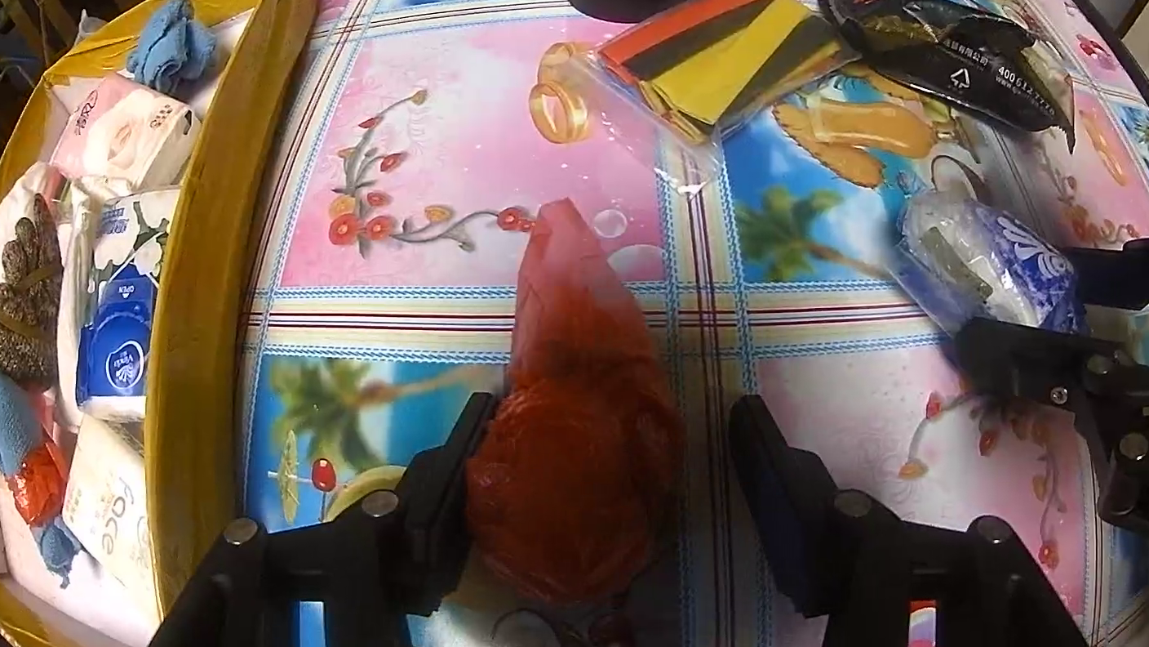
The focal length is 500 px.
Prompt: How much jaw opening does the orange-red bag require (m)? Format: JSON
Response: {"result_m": 0.035}

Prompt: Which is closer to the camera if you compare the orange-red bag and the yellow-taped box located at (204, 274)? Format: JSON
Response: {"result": "orange-red bag"}

